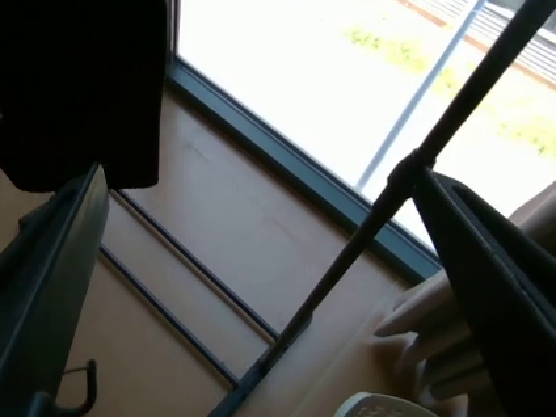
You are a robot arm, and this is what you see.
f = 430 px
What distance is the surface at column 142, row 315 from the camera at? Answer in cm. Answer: 107.0
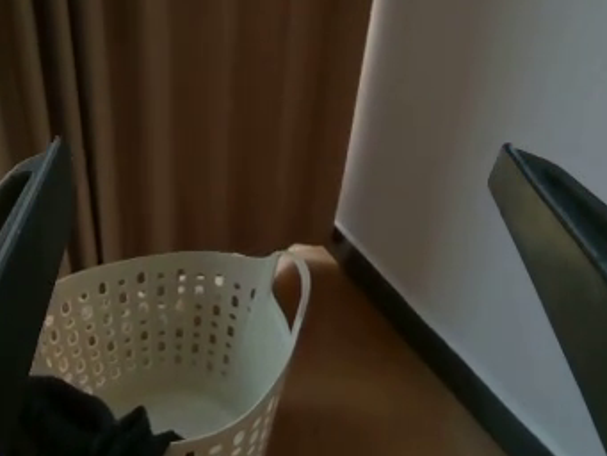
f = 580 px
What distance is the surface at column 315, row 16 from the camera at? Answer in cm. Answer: 117.1
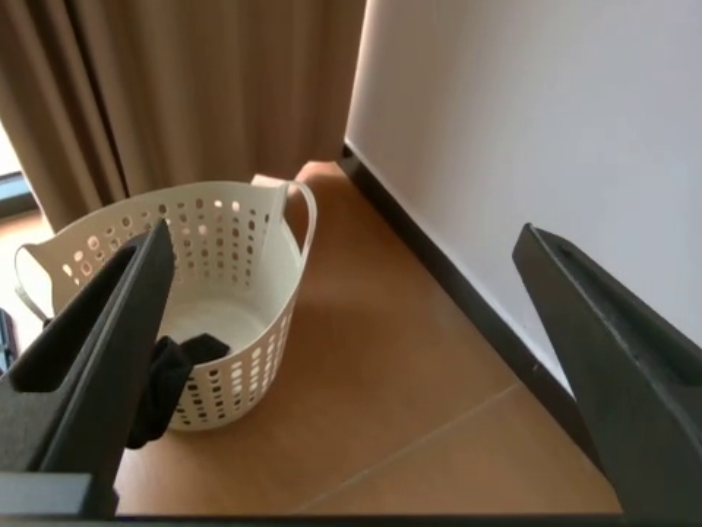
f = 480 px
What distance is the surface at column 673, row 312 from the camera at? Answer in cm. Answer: 70.1
